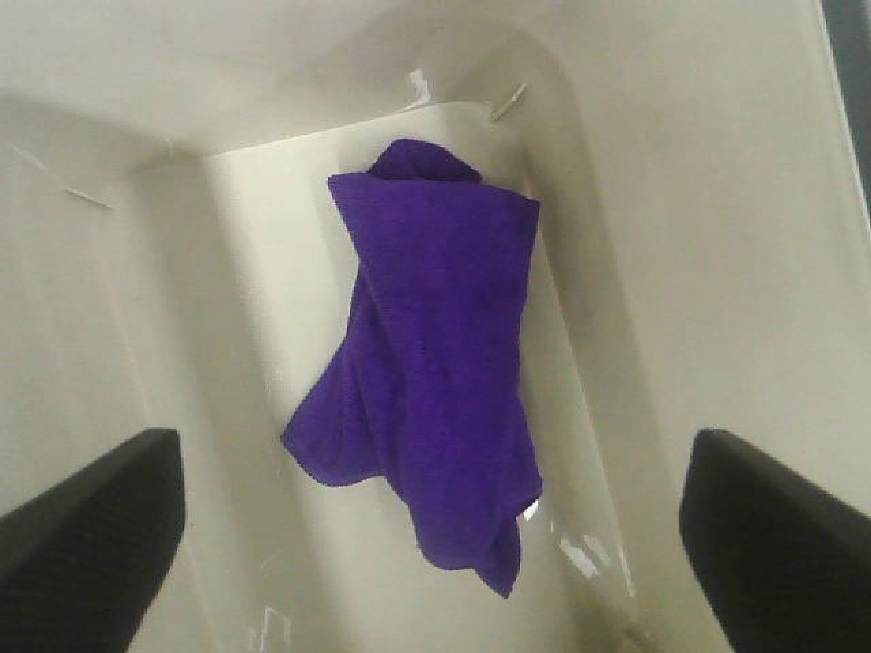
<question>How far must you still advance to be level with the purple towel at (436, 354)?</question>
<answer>155 millimetres</answer>
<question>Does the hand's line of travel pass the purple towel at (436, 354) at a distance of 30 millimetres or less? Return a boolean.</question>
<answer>false</answer>
